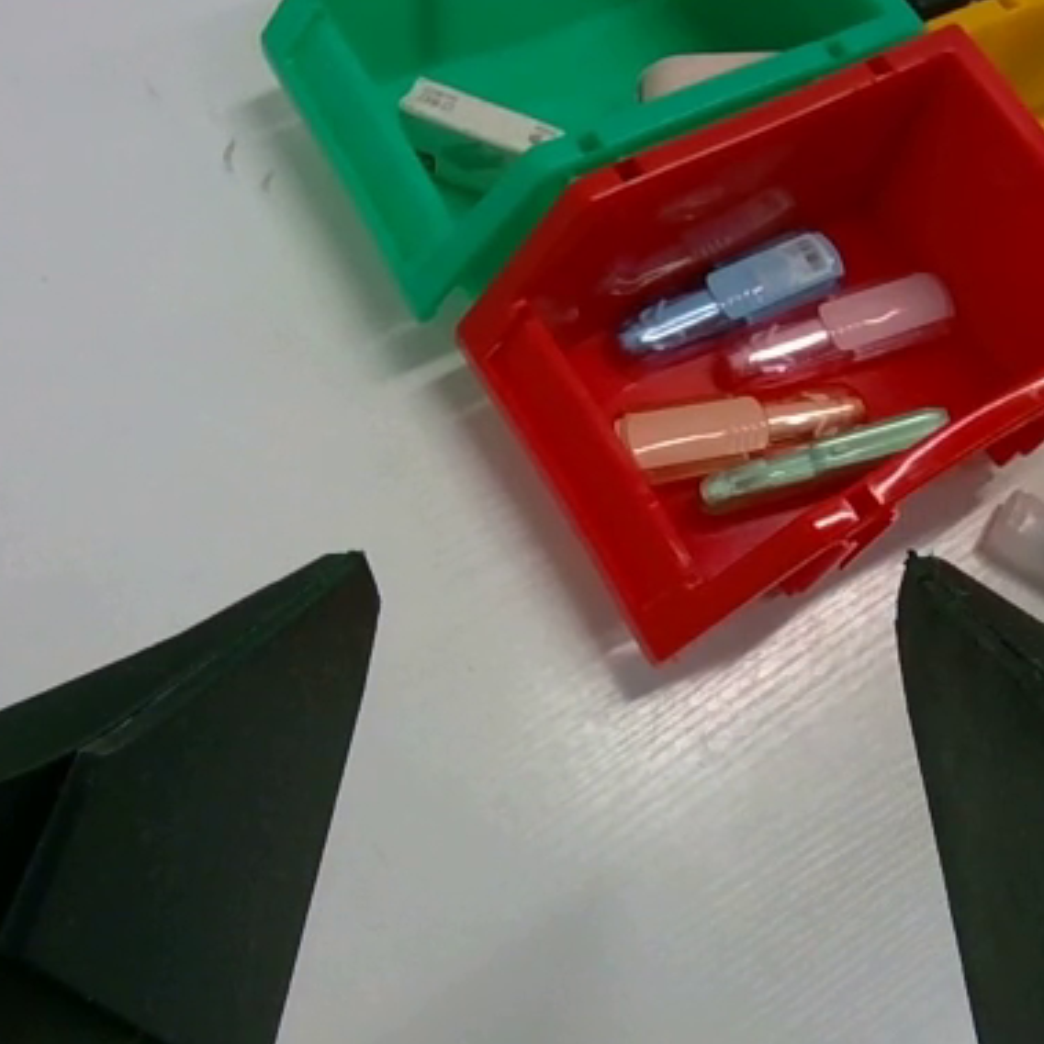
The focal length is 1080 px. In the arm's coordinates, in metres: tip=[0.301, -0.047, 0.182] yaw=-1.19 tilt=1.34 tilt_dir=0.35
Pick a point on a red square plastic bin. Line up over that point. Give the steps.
Red square plastic bin: at (913, 152)
Spot straight below the gripper: (575, 794)
Gap right in the image ≈ 0.107 m
Gap up in the image ≈ 0.203 m
Image right, in the arm's axes = (cos(yaw), sin(yaw)) = (cos(-1.19), sin(-1.19)) = (0.372, -0.928)
Image up, in the arm's axes = (-sin(yaw), cos(yaw)) = (0.928, 0.372)
Move = gap right × image right + gap up × image up = 0.107 × (0.372, -0.928) + 0.203 × (0.928, 0.372) = (0.228, -0.024) m
Goal = tip + move = (0.301, -0.047) + (0.228, -0.024) = (0.529, -0.071) m
Distance to move = √(0.228² + (-0.024)²) = 0.229 m
Lined up to begin with (within 0.02 m)? 0.229 ≥ 0.02, so no
